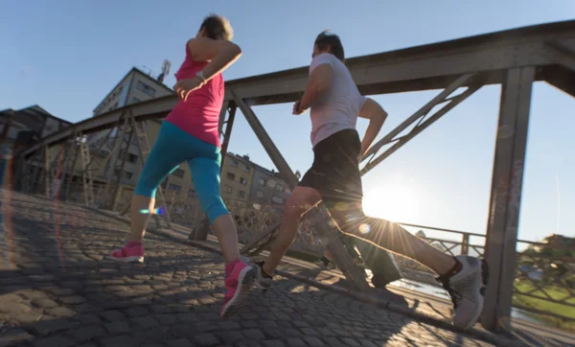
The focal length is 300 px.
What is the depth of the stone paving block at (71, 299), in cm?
156.6
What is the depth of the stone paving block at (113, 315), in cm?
145.1
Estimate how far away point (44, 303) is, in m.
1.46
